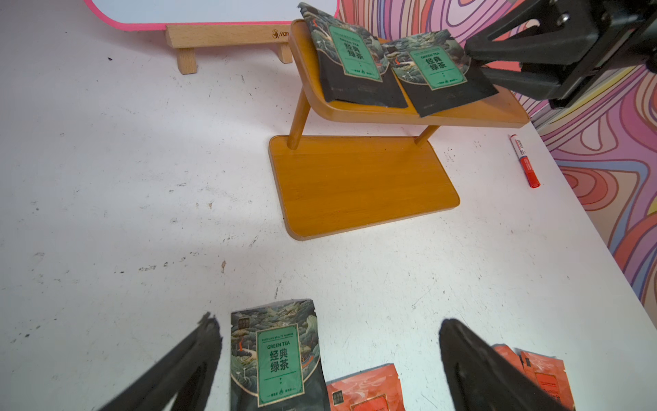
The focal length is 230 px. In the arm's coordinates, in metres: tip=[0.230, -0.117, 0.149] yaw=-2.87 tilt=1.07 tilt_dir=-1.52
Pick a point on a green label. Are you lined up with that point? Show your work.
Green label: at (279, 354)
Spot straight below the gripper: (273, 344)
Error right in the image ≈ 0.006 m
Error up in the image ≈ -0.007 m
Image right, in the arm's axes = (cos(yaw), sin(yaw)) = (cos(-2.87), sin(-2.87)) = (-0.963, -0.268)
Image up, in the arm's axes = (-sin(yaw), cos(yaw)) = (0.268, -0.963)
Move = error right * image right + error up * image up = 0.006 * (-0.963, -0.268) + (-0.007) * (0.268, -0.963) = (-0.008, 0.005) m
New position = tip + move = (0.230, -0.117) + (-0.008, 0.005) = (0.222, -0.112) m
Distance to move = sqrt((-0.008)^2 + 0.005^2) = 0.009 m
Lined up (within 0.02 m)? 0.009 < 0.02, so yes
